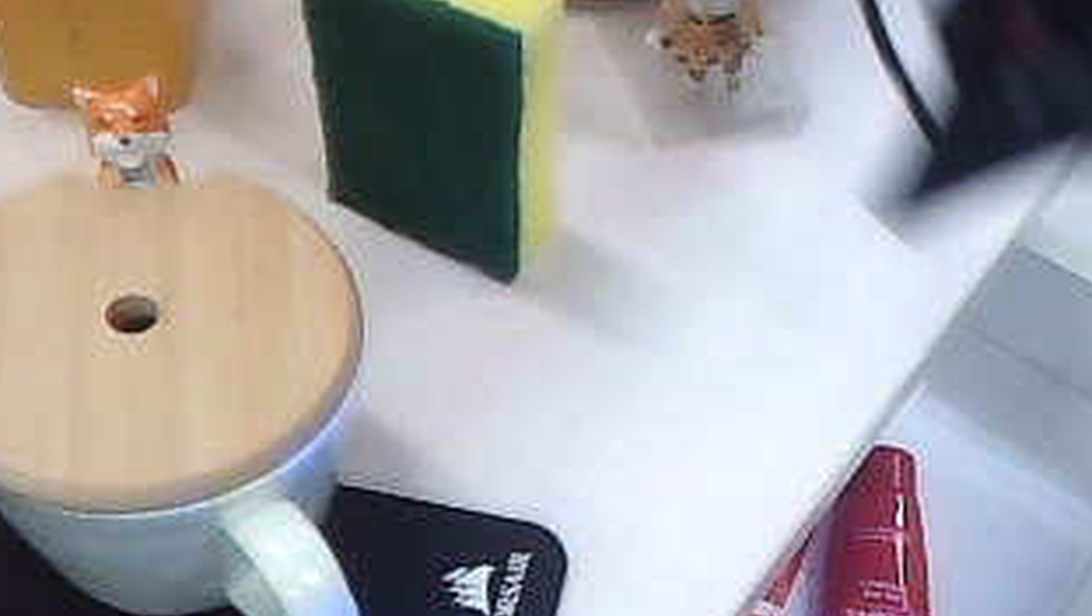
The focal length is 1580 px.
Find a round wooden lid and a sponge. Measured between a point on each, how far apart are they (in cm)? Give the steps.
Round wooden lid: pixel (120, 344), depth ≈ 38.4 cm
Sponge: pixel (432, 36), depth ≈ 45.0 cm
Gap in the image plane ≈ 11.1 cm
Depth gap = 45.0 - 38.4 = 6.6 cm
Total distance = √(gap in the image plane² + depth gap²) = √(11.1² + 6.6²) = 12.9 cm
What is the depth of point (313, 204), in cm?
52.9
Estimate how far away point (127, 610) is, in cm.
42.9
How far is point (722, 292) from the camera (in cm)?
52.9
